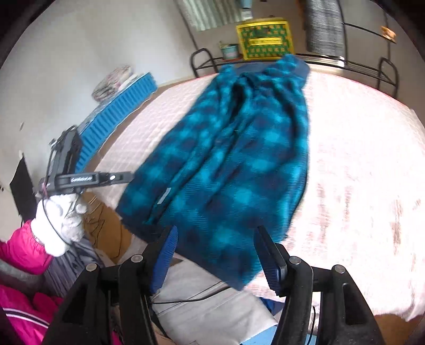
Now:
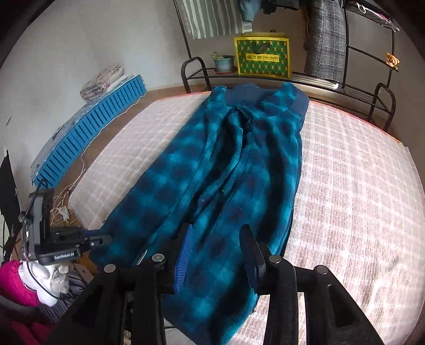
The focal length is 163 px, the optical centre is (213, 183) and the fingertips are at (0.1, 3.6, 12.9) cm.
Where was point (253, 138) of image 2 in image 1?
[260, 93]
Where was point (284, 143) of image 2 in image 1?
[289, 95]
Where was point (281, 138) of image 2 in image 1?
[285, 92]
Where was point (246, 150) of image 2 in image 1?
[255, 101]
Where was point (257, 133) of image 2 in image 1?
[264, 89]
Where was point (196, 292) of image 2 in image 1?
[212, 217]
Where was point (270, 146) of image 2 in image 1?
[276, 97]
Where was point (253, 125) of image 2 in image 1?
[260, 85]
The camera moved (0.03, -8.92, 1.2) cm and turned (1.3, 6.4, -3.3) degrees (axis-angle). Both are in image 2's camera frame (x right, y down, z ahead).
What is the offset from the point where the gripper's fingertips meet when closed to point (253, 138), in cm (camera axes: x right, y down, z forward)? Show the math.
Same point in image 1: (260, 93)
Lens distortion: too large to triangulate
Depth by eye ≈ 29.5 cm
Right of the camera ≈ 7.6 cm
Down from the camera ≈ -8.7 cm
From the fingertips = (right, down, depth) - fingertips = (7.6, -8.7, 29.5) - (0.1, 3.6, 12.9) = (7.5, -12.3, 16.6) cm
Would closing now pinch that exact spot? no
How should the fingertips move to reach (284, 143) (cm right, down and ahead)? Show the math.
Same point in image 1: (289, 95)
Lens distortion: too large to triangulate
Depth by eye ≈ 27.6 cm
Right of the camera ≈ 13.1 cm
Down from the camera ≈ -7.4 cm
From the fingertips = (right, down, depth) - fingertips = (13.1, -7.4, 27.6) - (0.1, 3.6, 12.9) = (13.0, -11.0, 14.7) cm
Would closing now pinch that exact spot? no
